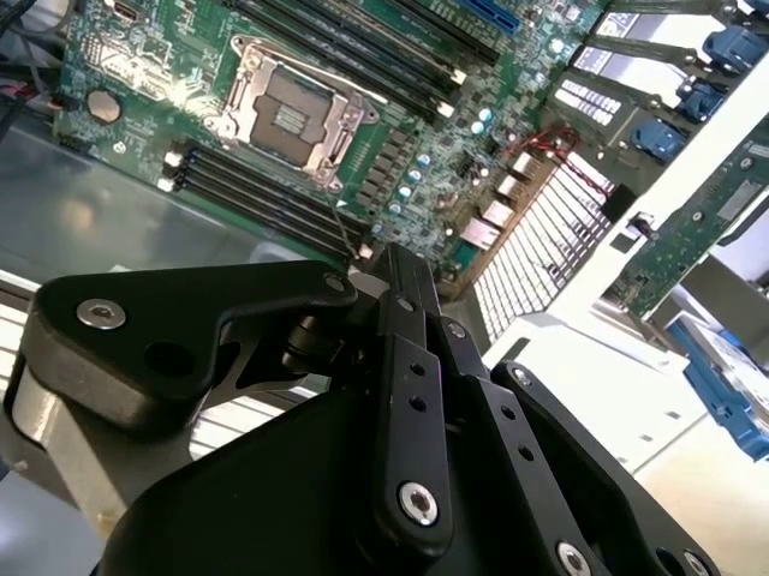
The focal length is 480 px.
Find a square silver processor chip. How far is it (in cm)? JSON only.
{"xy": [292, 111], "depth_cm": 31.4}
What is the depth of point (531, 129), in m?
0.321
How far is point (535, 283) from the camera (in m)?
0.261
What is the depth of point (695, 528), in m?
2.088
